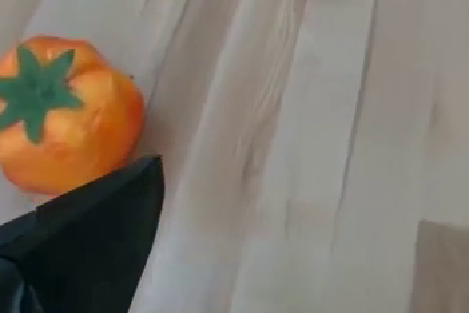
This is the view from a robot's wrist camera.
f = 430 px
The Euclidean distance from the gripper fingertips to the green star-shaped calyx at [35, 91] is 15 centimetres.
